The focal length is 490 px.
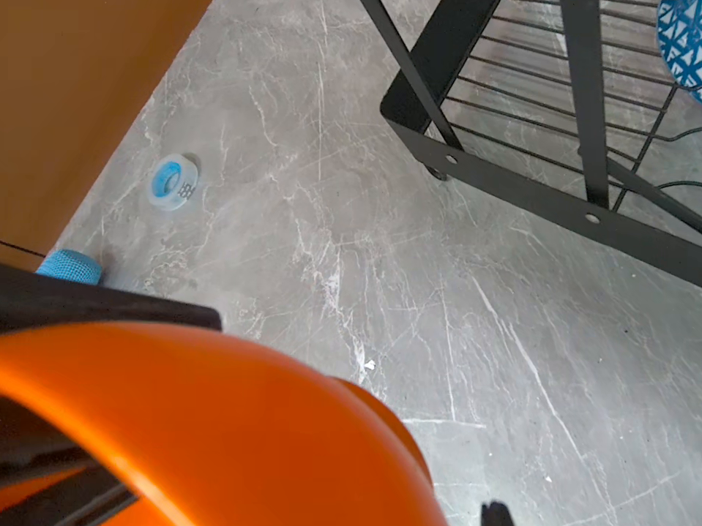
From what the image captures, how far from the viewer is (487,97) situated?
0.364 metres

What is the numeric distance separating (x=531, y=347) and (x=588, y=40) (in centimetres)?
19.5

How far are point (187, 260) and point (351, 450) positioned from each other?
433mm

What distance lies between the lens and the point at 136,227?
0.530m

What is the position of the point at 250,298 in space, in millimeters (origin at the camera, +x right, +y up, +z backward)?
(-75, -26, -427)

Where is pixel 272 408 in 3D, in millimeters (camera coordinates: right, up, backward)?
(-9, -17, -68)

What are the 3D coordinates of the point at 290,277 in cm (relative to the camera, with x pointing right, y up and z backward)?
(-4.3, -1.0, -41.3)

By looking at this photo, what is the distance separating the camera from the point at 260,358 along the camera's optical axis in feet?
0.251

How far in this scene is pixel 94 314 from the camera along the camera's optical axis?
11.0 cm

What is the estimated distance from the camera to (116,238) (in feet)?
1.774

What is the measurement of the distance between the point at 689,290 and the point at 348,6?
1.272 ft

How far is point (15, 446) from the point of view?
8.6 centimetres

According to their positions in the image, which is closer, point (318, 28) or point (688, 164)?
point (688, 164)

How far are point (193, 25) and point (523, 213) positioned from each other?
463mm

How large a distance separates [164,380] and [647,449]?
10.49 inches

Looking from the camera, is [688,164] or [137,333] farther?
[688,164]

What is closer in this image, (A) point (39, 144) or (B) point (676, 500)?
(B) point (676, 500)

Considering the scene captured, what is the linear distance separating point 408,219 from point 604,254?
5.71 inches

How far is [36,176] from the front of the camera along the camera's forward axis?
22.95 inches

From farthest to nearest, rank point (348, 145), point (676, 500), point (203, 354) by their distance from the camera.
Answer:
point (348, 145)
point (676, 500)
point (203, 354)

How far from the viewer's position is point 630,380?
0.257m

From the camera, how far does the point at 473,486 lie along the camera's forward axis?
0.287 m

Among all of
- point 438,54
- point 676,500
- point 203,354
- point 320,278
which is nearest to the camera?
point 203,354
